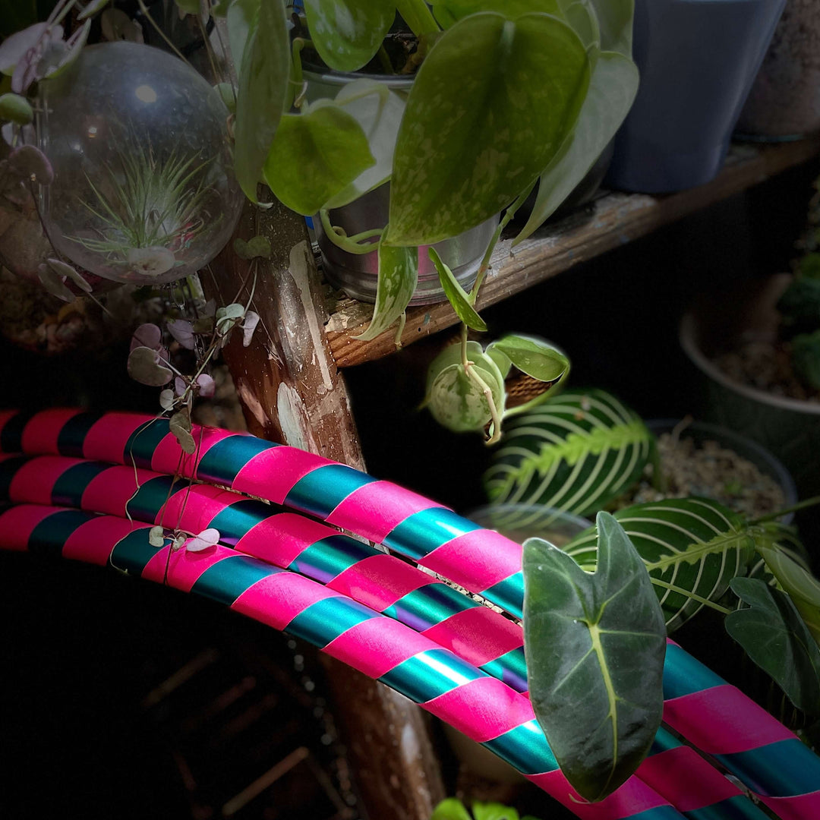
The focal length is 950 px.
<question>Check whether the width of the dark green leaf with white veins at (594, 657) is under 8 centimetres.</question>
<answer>Yes.</answer>
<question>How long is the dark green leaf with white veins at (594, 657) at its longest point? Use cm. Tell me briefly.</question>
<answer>Somewhere around 10.2 centimetres.</answer>
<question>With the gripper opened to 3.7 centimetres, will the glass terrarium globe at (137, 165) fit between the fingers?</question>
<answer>No.</answer>
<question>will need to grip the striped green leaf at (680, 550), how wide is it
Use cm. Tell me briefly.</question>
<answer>Just about 6.6 centimetres.</answer>
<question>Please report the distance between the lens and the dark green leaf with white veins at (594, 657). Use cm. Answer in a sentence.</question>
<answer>I'd say 34.4 centimetres.</answer>
